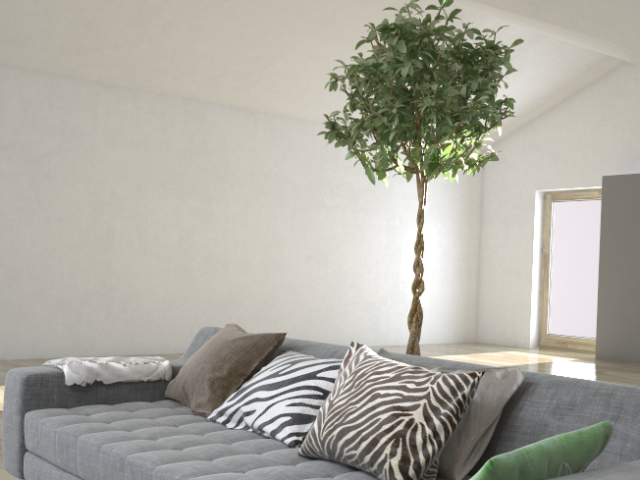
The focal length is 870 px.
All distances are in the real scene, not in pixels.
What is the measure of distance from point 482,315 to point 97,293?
570 centimetres

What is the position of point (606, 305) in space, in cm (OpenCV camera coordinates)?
(348, 80, 1035)

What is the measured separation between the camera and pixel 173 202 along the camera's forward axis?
9552 mm

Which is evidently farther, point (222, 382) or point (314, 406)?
point (222, 382)

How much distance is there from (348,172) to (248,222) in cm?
162

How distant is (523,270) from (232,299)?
13.8 ft

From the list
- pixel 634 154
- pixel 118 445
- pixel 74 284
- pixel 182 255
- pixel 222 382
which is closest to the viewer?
pixel 118 445

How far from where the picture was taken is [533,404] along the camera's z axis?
2341mm

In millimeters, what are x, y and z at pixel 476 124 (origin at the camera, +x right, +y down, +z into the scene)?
(602, -444, 3337)

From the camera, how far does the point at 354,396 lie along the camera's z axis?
238 cm

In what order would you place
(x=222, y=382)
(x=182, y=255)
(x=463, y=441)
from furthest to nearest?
(x=182, y=255)
(x=222, y=382)
(x=463, y=441)

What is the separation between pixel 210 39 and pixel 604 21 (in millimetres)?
3929

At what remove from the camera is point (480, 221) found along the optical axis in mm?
12486

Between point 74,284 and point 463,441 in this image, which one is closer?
point 463,441

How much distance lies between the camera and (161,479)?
236 cm

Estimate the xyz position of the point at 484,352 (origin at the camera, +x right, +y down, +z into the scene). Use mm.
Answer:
(2059, 1414, 10744)

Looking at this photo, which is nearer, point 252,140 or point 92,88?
point 92,88

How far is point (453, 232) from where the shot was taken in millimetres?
12151

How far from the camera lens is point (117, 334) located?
9152 mm

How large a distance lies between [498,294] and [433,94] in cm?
938

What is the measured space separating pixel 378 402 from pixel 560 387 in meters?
0.50

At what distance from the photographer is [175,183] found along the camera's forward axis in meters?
9.58

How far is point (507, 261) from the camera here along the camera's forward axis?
12.0 m
